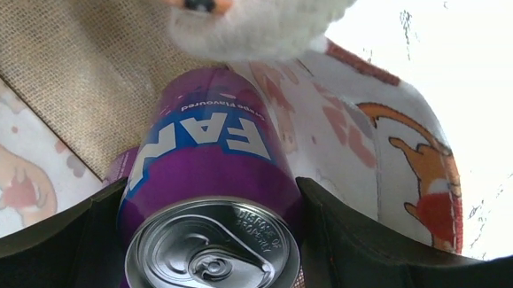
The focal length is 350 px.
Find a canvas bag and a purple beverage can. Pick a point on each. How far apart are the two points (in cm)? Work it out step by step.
Canvas bag: at (74, 44), depth ≈ 18.9 cm
Purple beverage can: at (210, 211), depth ≈ 10.1 cm
Difference in the image plane ≈ 10.9 cm
Depth difference = 18.9 − 10.1 = 8.8 cm
Total distance = √(difference in the image plane² + depth difference²) = √(10.9² + 8.8²) = 14.0 cm
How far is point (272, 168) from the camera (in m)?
0.117
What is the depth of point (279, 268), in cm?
11.2
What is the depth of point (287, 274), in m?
0.114
